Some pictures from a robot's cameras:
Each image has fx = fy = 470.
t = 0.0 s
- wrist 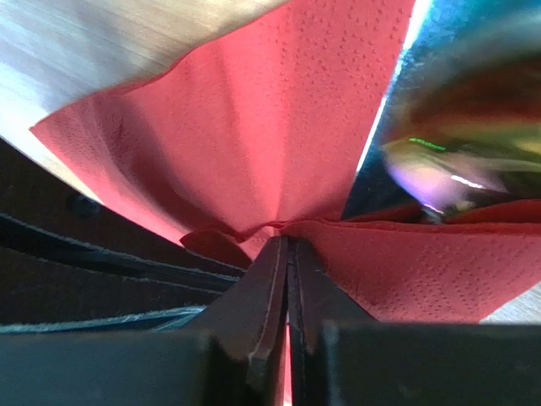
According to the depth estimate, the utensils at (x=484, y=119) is 8 cm from the camera.
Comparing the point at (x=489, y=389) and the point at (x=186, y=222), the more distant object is the point at (x=186, y=222).
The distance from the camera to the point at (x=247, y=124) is 12 cm.
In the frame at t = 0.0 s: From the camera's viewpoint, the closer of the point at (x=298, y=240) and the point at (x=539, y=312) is the point at (x=539, y=312).
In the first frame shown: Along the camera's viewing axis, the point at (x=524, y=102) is 8 cm out.
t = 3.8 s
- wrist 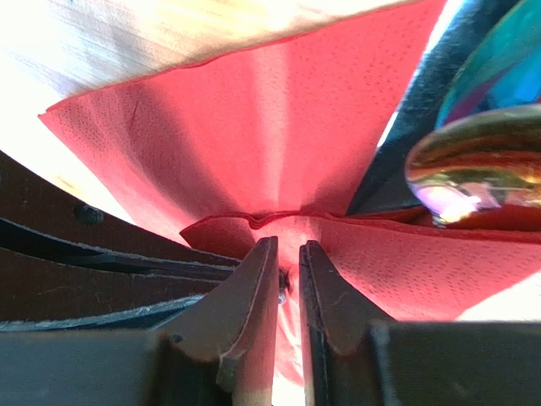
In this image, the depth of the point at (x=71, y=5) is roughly 15 cm.
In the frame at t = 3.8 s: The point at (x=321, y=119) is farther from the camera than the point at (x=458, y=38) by 3 cm.
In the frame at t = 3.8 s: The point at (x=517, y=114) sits 8 cm from the camera.
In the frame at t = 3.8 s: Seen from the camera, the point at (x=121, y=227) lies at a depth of 16 cm.
